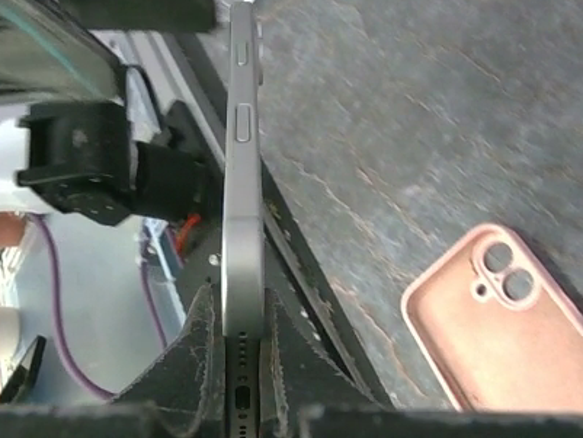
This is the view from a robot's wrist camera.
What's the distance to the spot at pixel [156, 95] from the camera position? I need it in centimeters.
60 centimetres.
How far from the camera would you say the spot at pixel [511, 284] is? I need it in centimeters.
29 centimetres.
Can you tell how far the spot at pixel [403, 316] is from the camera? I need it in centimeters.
32 centimetres.
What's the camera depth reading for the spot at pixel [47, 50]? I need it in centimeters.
16 centimetres.
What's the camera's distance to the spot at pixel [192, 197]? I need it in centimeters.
48 centimetres.
